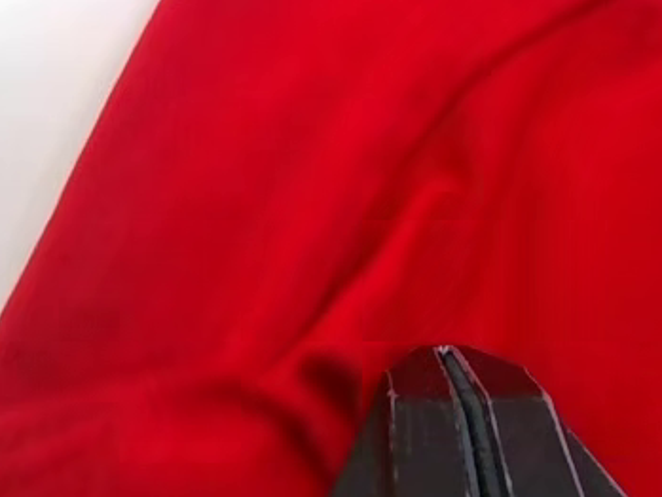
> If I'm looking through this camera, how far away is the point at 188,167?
From the look of it, the point at 188,167 is 106 mm from the camera.
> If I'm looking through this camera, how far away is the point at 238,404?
From the look of it, the point at 238,404 is 87 mm from the camera.
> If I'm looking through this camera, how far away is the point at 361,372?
From the look of it, the point at 361,372 is 90 mm from the camera.
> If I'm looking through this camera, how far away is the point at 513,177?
From the look of it, the point at 513,177 is 108 mm from the camera.
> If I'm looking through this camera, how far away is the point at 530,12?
From the look of it, the point at 530,12 is 120 mm from the camera.
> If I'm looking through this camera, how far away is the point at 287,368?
From the look of it, the point at 287,368 is 91 mm from the camera.
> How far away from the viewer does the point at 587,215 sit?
The camera depth at the point at 587,215 is 104 mm.
